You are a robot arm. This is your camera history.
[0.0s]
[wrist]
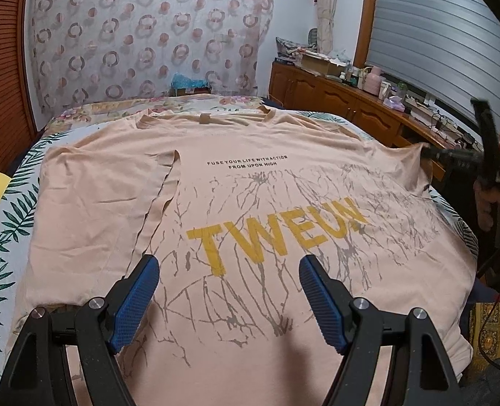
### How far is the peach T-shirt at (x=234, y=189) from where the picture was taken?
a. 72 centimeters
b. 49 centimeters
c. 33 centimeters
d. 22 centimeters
d.

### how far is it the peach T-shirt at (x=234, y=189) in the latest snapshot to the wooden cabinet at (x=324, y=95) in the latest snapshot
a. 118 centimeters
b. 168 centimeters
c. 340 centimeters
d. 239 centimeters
b.

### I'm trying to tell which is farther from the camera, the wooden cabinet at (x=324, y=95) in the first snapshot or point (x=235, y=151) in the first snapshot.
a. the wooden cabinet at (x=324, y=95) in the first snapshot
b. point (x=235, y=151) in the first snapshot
a.

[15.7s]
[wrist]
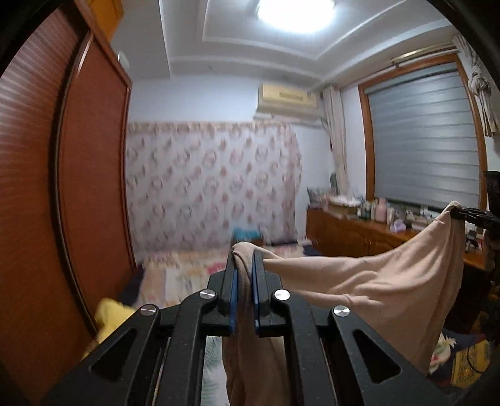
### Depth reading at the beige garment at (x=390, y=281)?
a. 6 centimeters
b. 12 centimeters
b.

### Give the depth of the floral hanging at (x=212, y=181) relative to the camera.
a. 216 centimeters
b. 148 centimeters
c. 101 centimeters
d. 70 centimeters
a.

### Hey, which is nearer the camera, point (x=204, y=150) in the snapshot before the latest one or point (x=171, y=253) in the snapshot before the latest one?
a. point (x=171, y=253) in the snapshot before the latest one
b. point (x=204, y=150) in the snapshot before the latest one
a.

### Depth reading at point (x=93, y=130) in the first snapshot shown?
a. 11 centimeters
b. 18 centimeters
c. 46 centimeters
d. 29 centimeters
d.

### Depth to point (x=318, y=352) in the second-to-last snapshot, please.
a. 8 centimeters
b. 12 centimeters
b.

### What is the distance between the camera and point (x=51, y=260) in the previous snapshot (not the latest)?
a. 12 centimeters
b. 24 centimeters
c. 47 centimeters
a.

